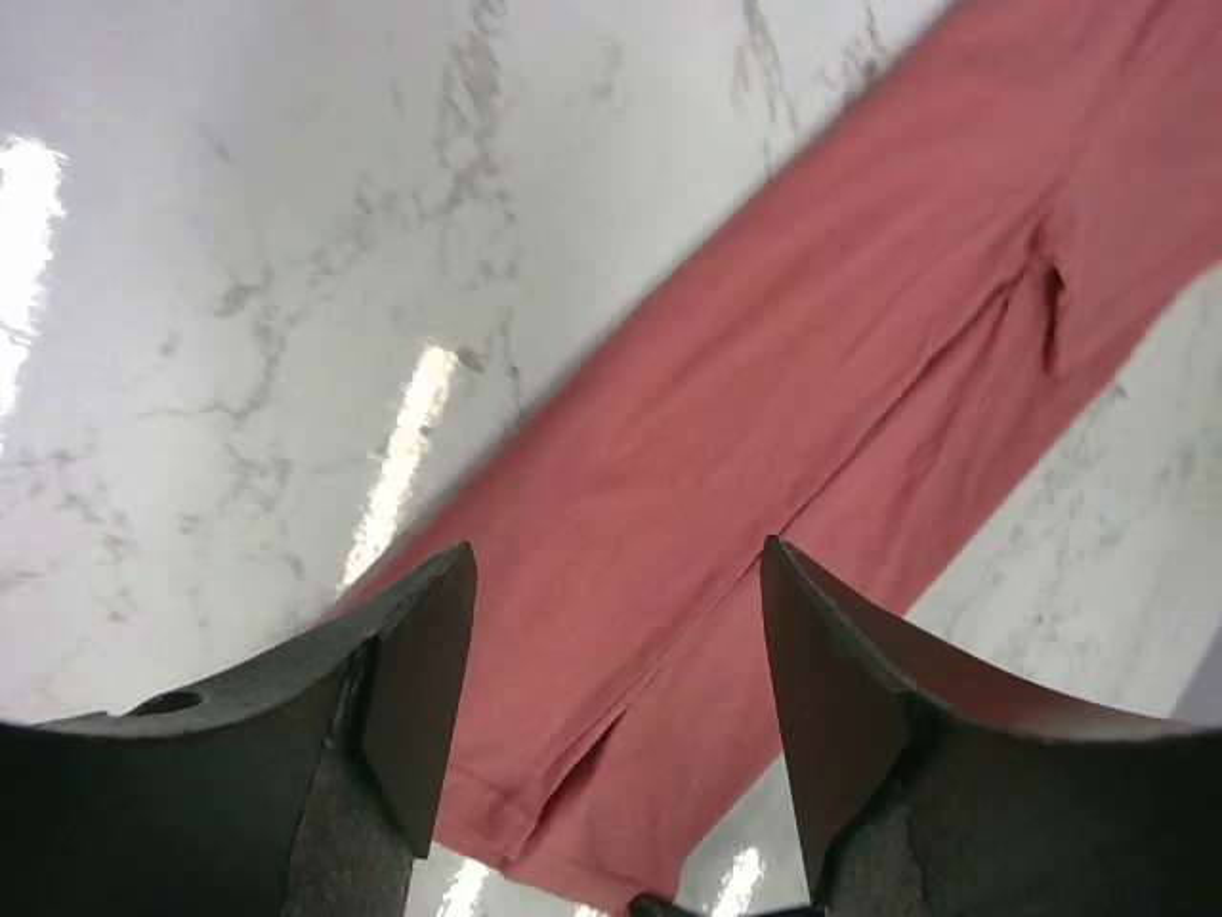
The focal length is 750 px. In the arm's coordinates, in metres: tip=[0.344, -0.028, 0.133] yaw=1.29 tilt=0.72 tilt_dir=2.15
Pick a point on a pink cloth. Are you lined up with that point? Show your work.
Pink cloth: at (842, 383)
Spot straight below the gripper: (433, 406)
Error right in the picture ≈ 0.183 m
Error up in the picture ≈ -0.015 m (measured parallel to the ground, though from here the point appears above the landing spot)
Picture right, in the arm's axes = (cos(yaw), sin(yaw)) = (cos(1.29), sin(1.29)) = (0.277, 0.961)
Picture up, in the arm's axes = (-sin(yaw), cos(yaw)) = (-0.961, 0.277)
Move = error right × picture right + error up × picture up = 0.183 × (0.277, 0.961) + (-0.015) × (-0.961, 0.277) = (0.065, 0.172) m
Target = tip + move = (0.344, -0.028) + (0.065, 0.172) = (0.409, 0.144) m
Distance to move = √(0.065² + 0.172²) = 0.184 m
Lined up (within 0.02 m)? 0.184 ≥ 0.02, so no
